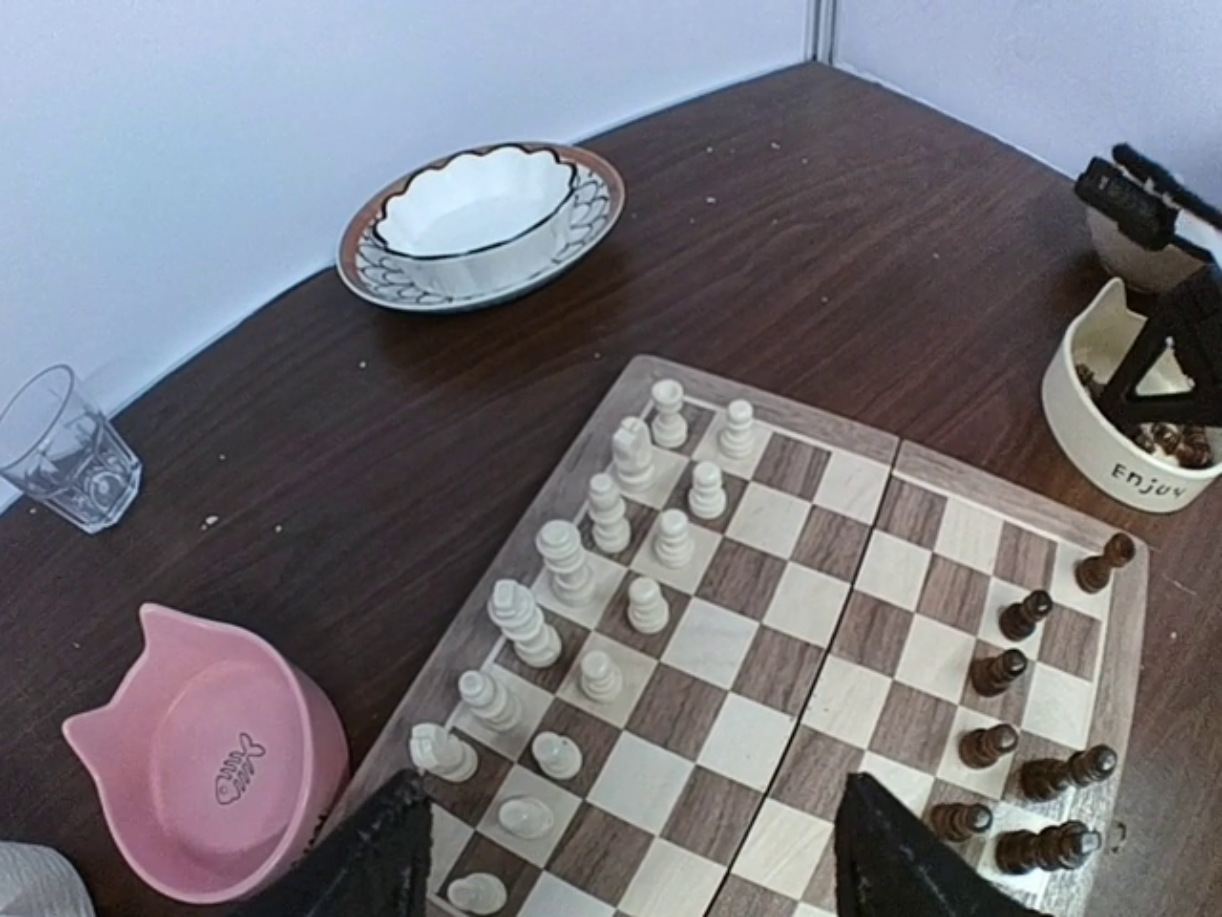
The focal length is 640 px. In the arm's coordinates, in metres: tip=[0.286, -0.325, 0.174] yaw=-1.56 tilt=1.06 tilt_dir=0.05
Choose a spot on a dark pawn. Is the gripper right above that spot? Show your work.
Dark pawn: pixel (1020, 619)
Going straight down, the gripper lands at: (663, 853)
Gap right in the picture ~ 0.149 m
Gap up in the picture ~ 0.074 m
Picture right, in the arm's axes = (cos(yaw), sin(yaw)) = (cos(-1.56), sin(-1.56)) = (0.011, -1.000)
Picture up, in the arm's axes = (-sin(yaw), cos(yaw)) = (1.000, 0.011)
Move = gap right * picture right + gap up * picture up = 0.149 * (0.011, -1.000) + 0.074 * (1.000, 0.011) = (0.076, -0.148) m
Goal = tip + move = (0.286, -0.325) + (0.076, -0.148) = (0.362, -0.473) m
Length of the move = sqrt(0.076**2 + (-0.148)**2) = 0.166 m
Lined up (within 0.02 m)? 0.166 >= 0.02, so no
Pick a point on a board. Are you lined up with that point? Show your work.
Board: pixel (863, 558)
Going straight down, the gripper lands at: (663, 853)
Gap right in the picture ~ 0.087 m
Gap up in the picture ~ 0.113 m
Picture right, in the arm's axes = (cos(yaw), sin(yaw)) = (cos(-1.56), sin(-1.56)) = (0.011, -1.000)
Picture up, in the arm's axes = (-sin(yaw), cos(yaw)) = (1.000, 0.011)
Move = gap right * picture right + gap up * picture up = 0.087 * (0.011, -1.000) + 0.113 * (1.000, 0.011) = (0.114, -0.086) m
Goal = tip + move = (0.286, -0.325) + (0.114, -0.086) = (0.400, -0.411) m
Length of the move = sqrt(0.114**2 + (-0.086)**2) = 0.143 m
Lined up (within 0.02 m)? 0.143 >= 0.02, so no
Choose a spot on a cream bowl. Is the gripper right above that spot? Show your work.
Cream bowl: pixel (478, 220)
Going straight down, the gripper lands at: (663, 853)
Gap right in the picture ~ -0.123 m
Gap up in the picture ~ 0.395 m
Picture right, in the arm's axes = (cos(yaw), sin(yaw)) = (cos(-1.56), sin(-1.56)) = (0.011, -1.000)
Picture up, in the arm's axes = (-sin(yaw), cos(yaw)) = (1.000, 0.011)
Move = gap right * picture right + gap up * picture up = -0.123 * (0.011, -1.000) + 0.395 * (1.000, 0.011) = (0.394, 0.127) m
Goal = tip + move = (0.286, -0.325) + (0.394, 0.127) = (0.680, -0.198) m
Length of the move = sqrt(0.394**2 + 0.127**2) = 0.414 m
Lined up (within 0.02 m)? 0.414 >= 0.02, so no
